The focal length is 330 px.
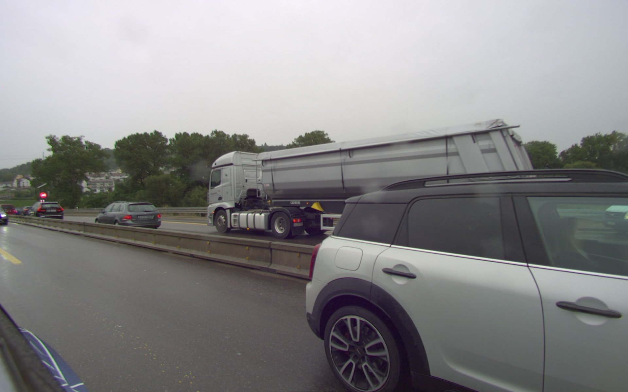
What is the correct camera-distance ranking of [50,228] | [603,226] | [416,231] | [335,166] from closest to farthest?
[603,226], [416,231], [335,166], [50,228]

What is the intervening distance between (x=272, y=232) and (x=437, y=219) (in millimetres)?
10811

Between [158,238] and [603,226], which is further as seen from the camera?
[158,238]

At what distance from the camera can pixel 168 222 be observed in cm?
1426

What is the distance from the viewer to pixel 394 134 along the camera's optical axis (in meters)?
9.21

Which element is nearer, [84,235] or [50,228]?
[84,235]

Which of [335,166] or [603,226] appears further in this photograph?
[335,166]

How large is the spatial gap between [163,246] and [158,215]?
526cm

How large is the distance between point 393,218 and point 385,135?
286 inches

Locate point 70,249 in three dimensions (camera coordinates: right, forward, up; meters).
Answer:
(-7.52, 10.29, -1.68)

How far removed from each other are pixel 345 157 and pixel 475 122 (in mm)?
3812

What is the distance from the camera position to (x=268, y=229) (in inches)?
495

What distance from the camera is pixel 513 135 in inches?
290

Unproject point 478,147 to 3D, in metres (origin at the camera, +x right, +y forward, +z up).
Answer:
(4.06, 7.82, 1.10)

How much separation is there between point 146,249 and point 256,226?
166 inches

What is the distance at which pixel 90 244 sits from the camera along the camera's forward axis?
11777 millimetres

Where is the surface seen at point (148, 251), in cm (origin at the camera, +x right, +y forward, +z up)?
(-478, 968, -163)

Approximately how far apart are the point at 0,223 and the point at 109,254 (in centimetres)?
2320

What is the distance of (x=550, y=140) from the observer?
22.8 feet

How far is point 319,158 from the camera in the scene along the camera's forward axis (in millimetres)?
11013

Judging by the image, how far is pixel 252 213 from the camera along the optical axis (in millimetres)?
13253

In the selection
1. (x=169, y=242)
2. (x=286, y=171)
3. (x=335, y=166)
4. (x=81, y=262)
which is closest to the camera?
(x=81, y=262)

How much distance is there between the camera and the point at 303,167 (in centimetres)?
1148
